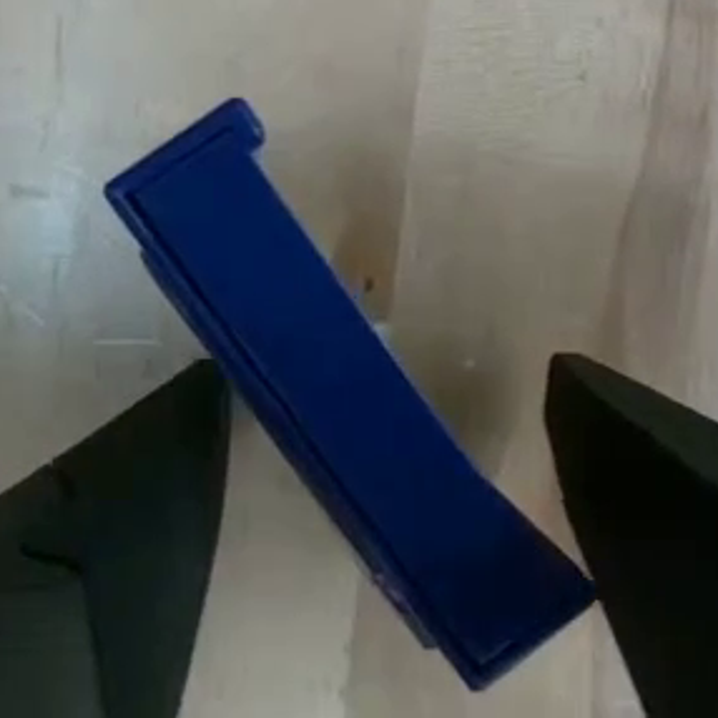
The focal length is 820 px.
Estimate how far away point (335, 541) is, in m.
0.117
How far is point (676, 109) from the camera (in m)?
0.121
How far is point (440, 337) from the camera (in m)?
0.118
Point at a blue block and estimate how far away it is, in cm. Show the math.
Pixel: (480, 583)
Endpoints: (167, 144), (528, 648)
Span in pixels = √((528 − 167)² + (648 − 144)²) = 620 px
Real span ≈ 6.6 cm
Distance = focal length × real span ÷ span in pixels = 820 × 6.6 ÷ 620 = 8.7 cm
